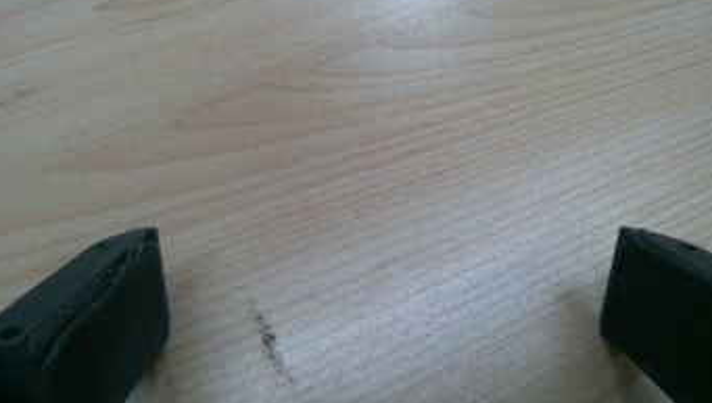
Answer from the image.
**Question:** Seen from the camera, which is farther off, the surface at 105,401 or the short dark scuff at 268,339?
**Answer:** the short dark scuff at 268,339

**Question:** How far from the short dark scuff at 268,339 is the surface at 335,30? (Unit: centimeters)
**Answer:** 9.3cm

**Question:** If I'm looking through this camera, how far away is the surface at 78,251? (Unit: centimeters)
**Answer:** 10.2cm

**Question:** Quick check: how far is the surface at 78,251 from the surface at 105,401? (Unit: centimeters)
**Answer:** 5.0cm

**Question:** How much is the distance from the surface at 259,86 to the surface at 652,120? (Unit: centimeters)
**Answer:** 10.7cm

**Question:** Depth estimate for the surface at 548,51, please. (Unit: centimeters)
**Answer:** 13.6cm

